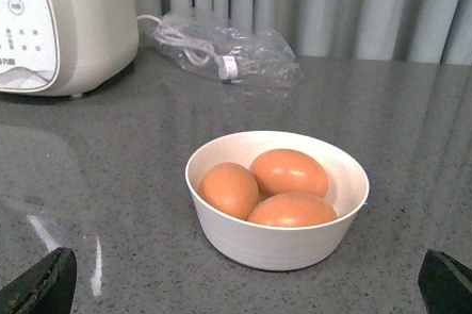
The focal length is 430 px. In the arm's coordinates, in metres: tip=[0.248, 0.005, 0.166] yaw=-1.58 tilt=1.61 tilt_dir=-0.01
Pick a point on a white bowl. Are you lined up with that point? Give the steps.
White bowl: pixel (265, 247)
Where the gripper would land if lowered vertically: below the picture
Gap right in the picture ≈ 0.022 m
Gap up in the picture ≈ 0.113 m
Picture right, in the arm's axes = (cos(yaw), sin(yaw)) = (cos(-1.58), sin(-1.58)) = (-0.009, -1.000)
Picture up, in the arm's axes = (-sin(yaw), cos(yaw)) = (1.000, -0.009)
Move = gap right × picture right + gap up × picture up = 0.022 × (-0.009, -1.000) + 0.113 × (1.000, -0.009) = (0.113, -0.023) m
New position = tip + move = (0.248, 0.005) + (0.113, -0.023) = (0.361, -0.018) m
Distance to move = √(0.113² + (-0.023)²) = 0.115 m
Lined up (within 0.02 m)? 0.115 ≥ 0.02, so no
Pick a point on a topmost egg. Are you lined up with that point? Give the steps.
Topmost egg: pixel (282, 169)
Where the gripper would land if lowered vertically: below the picture
Gap right in the picture ≈ 0.041 m
Gap up in the picture ≈ 0.180 m
Picture right, in the arm's axes = (cos(yaw), sin(yaw)) = (cos(-1.58), sin(-1.58)) = (-0.009, -1.000)
Picture up, in the arm's axes = (-sin(yaw), cos(yaw)) = (1.000, -0.009)
Move = gap right × picture right + gap up × picture up = 0.041 × (-0.009, -1.000) + 0.180 × (1.000, -0.009) = (0.180, -0.043) m
New position = tip + move = (0.248, 0.005) + (0.180, -0.043) = (0.428, -0.038) m
Distance to move = √(0.180² + (-0.043)²) = 0.185 m
Lined up (within 0.02 m)? 0.185 ≥ 0.02, so no
